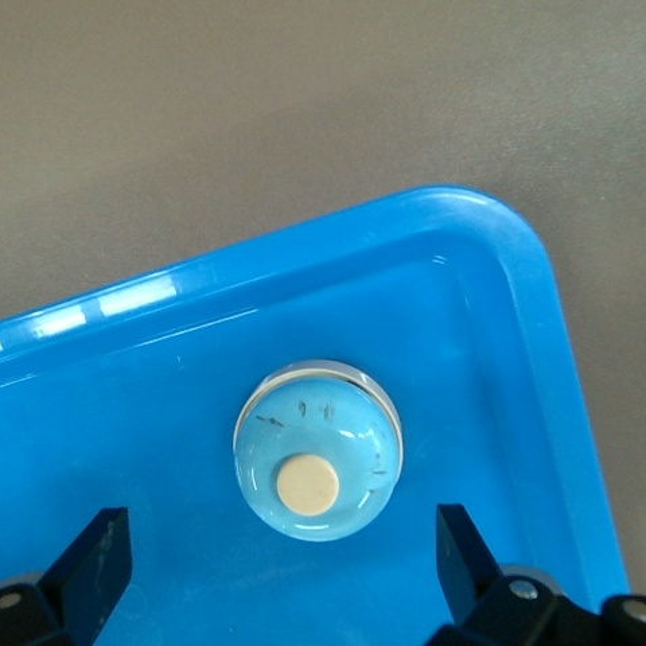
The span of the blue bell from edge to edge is 0.059 m.
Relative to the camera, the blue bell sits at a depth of 0.168 m.
